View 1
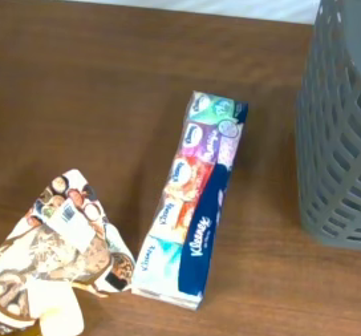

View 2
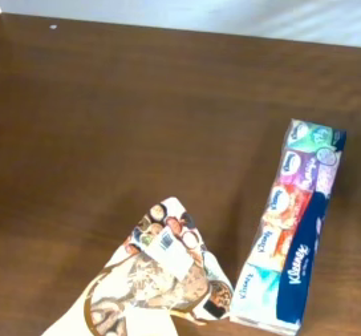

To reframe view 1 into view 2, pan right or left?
left
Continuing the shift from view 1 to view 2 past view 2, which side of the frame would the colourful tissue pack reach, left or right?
right
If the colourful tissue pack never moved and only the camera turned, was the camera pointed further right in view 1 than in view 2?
yes
